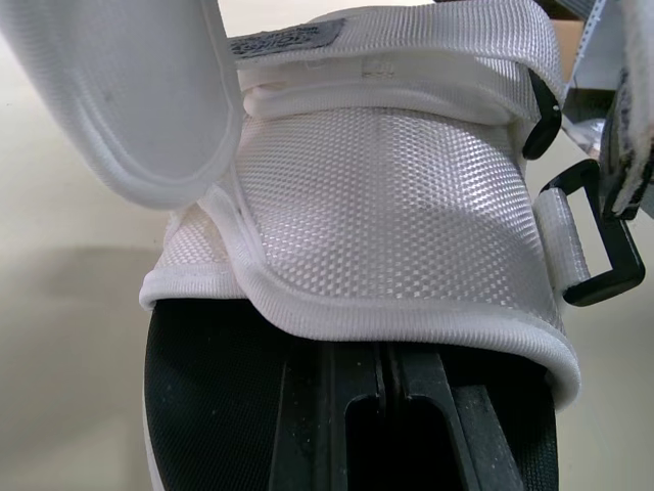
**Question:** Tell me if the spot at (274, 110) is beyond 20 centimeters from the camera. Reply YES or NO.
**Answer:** NO.

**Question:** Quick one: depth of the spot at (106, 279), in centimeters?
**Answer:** 14.2 centimeters.

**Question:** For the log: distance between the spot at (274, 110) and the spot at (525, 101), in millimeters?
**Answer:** 61 millimeters.

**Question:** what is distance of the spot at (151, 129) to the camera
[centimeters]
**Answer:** 7.8 centimeters.

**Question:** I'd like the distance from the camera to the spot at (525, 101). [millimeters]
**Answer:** 96 millimeters.

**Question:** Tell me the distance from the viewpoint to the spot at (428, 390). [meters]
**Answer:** 0.058 meters.

